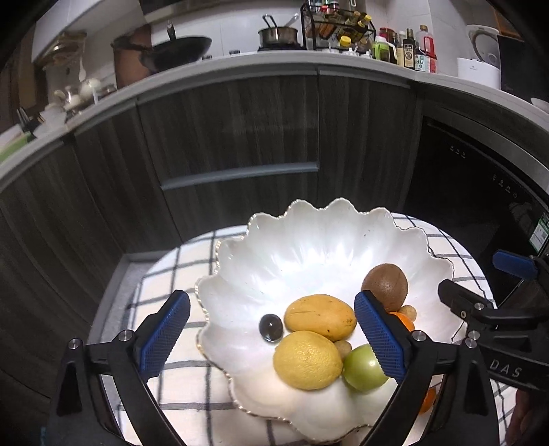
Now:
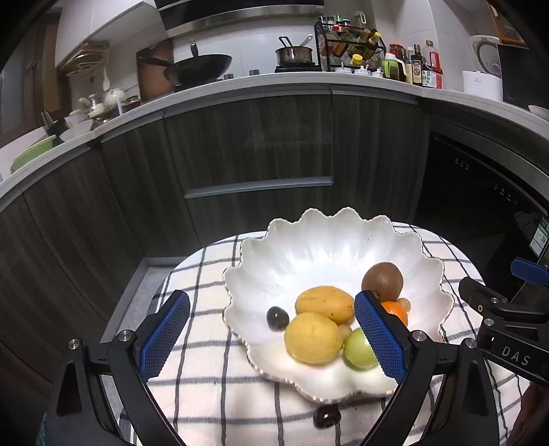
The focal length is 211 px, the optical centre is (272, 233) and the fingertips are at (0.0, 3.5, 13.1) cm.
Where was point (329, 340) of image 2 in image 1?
[327, 367]
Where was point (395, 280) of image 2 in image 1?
[400, 286]
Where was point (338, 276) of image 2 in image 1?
[332, 279]
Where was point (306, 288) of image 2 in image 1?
[297, 297]
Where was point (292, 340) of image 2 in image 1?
[282, 368]
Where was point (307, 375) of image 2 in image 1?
[302, 407]
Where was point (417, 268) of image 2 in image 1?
[422, 269]
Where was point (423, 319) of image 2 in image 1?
[432, 329]
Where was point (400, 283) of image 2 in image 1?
[405, 289]
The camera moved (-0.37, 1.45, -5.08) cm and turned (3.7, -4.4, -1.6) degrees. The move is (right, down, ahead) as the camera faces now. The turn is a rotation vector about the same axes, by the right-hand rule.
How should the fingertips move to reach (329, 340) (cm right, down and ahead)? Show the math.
Same point in image 1: (327, 367)
Lens distortion: too large to triangulate
Estimated depth ≈ 18.2 cm
Right of the camera ≈ 5.6 cm
Down from the camera ≈ 10.5 cm
Offset = (right, down, depth) − fingertips = (5.6, 10.5, 18.2) − (0.0, 3.5, 13.1) = (5.6, 7.0, 5.1) cm
Would the fingertips close on that exact spot? no
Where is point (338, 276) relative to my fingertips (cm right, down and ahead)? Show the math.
Same point in image 1: (332, 279)
Lens distortion: small
Corrected for the turn = (332, 279) rotated by (-3.7, 4.4, 1.6) degrees = (350, 297)
Disparity in y = 297 − 276 = 21 px
Pixels from centre = 297 − 233 = 64 px
Depth = (focal length × move down − pixels from centre × move ahead) ÷ disparity = (211 × 1.45 − 64 × (-5.08)) ÷ 21 = (305.95 − (-325.12)) ÷ 21 = 631.07 ÷ 21 = 30.1 cm
Right of the camera ≈ 9.9 cm
Down from the camera ≈ 6.5 cm
Offset = (right, down, depth) − fingertips = (9.9, 6.5, 30.1) − (0.0, 3.5, 13.1) = (9.9, 3.0, 17.0) cm
Would the fingertips close on that exact spot? no
